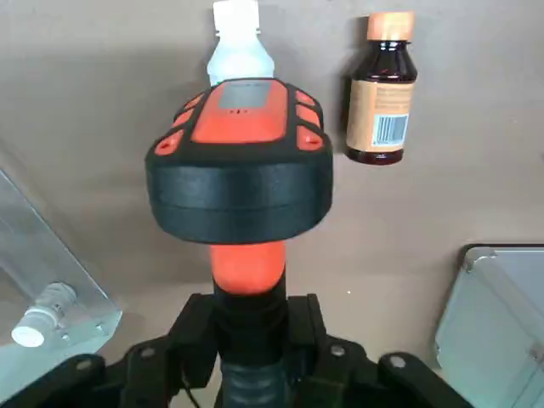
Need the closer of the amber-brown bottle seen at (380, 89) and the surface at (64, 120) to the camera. The amber-brown bottle seen at (380, 89).
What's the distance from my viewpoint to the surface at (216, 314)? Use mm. ~120 mm.
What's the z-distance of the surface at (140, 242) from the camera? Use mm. ~320 mm.
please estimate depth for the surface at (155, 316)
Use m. ~0.369 m.
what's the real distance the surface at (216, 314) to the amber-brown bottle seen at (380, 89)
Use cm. ~17.9 cm.
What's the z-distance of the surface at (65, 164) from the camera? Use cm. ~27.8 cm.
